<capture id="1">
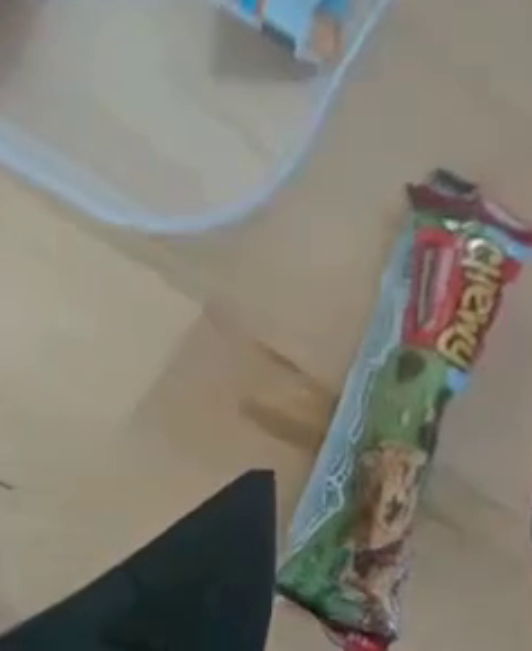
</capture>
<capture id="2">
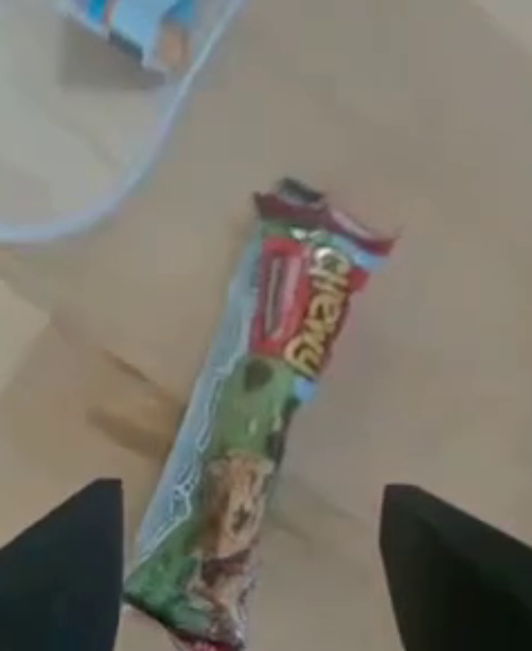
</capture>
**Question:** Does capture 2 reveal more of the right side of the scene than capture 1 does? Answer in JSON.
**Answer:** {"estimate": "yes"}

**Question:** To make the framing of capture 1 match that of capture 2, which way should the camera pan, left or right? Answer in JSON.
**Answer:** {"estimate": "right"}

